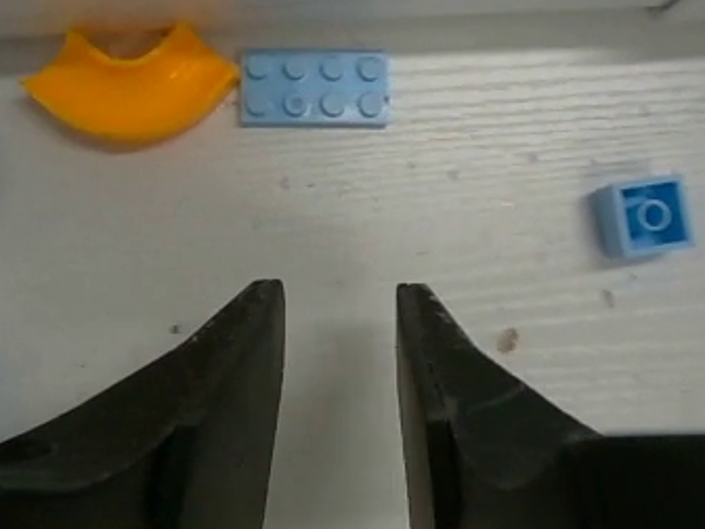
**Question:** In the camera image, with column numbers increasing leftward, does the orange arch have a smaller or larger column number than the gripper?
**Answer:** larger

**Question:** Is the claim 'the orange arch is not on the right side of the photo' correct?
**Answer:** yes

